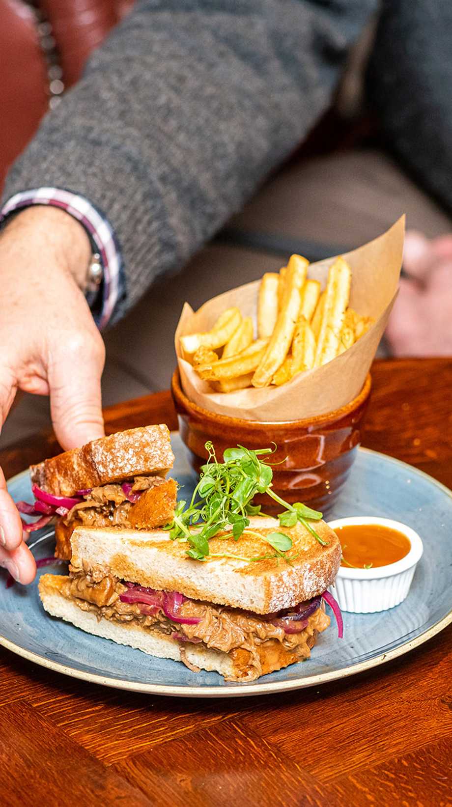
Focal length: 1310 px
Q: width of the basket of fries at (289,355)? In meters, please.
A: Best guess: 0.12 m.
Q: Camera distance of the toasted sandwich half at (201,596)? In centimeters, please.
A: Somewhere near 65 cm.
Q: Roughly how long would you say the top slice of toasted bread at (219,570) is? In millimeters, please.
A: It measures roughly 132 mm.
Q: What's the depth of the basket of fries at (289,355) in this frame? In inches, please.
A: Depth: 31 in.
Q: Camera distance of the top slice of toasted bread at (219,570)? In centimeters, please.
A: About 65 cm.
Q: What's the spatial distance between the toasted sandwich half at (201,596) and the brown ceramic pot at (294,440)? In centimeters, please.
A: Just about 12 cm.
